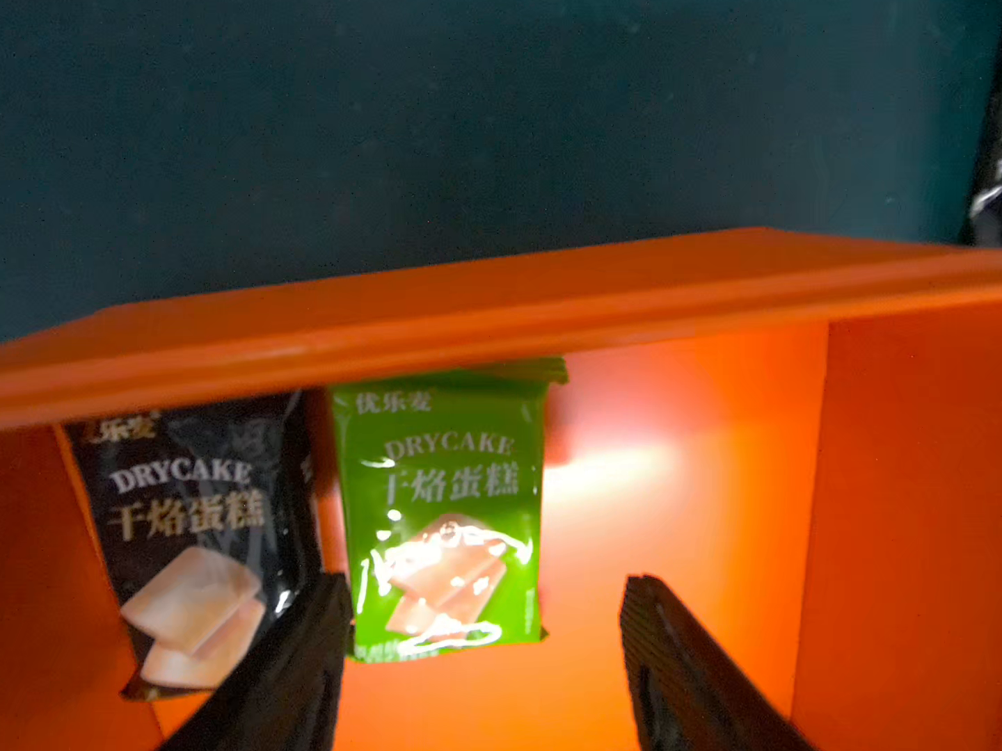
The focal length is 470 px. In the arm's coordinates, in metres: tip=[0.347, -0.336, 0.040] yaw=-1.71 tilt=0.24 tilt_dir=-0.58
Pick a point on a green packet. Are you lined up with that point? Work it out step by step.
Green packet: at (444, 513)
Spot straight below the gripper: (484, 571)
Offset right in the image ≈ -0.008 m
Offset up in the image ≈ 0.014 m
Image right, in the arm's axes = (cos(yaw), sin(yaw)) = (cos(-1.71), sin(-1.71)) = (-0.139, -0.990)
Image up, in the arm's axes = (-sin(yaw), cos(yaw)) = (0.990, -0.139)
Move = offset right * image right + offset up * image up = -0.008 * (-0.139, -0.990) + 0.014 * (0.990, -0.139) = (0.015, 0.006) m
Goal = tip + move = (0.347, -0.336) + (0.015, 0.006) = (0.362, -0.330) m
Distance to move = sqrt(0.015^2 + 0.006^2) = 0.016 m
Lined up (within 0.02 m)? 0.016 < 0.02, so yes
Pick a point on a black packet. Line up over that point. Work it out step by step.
Black packet: at (196, 549)
Spot straight below the gripper: (484, 571)
Offset right in the image ≈ -0.060 m
Offset up in the image ≈ 0.011 m
Image right, in the arm's axes = (cos(yaw), sin(yaw)) = (cos(-1.71), sin(-1.71)) = (-0.139, -0.990)
Image up, in the arm's axes = (-sin(yaw), cos(yaw)) = (0.990, -0.139)
Move = offset right * image right + offset up * image up = -0.060 * (-0.139, -0.990) + 0.011 * (0.990, -0.139) = (0.019, 0.058) m
Goal = tip + move = (0.347, -0.336) + (0.019, 0.058) = (0.366, -0.278) m
Distance to move = sqrt(0.019^2 + 0.058^2) = 0.061 m
Lined up already (within 0.02 m)? 0.061 >= 0.02, so no
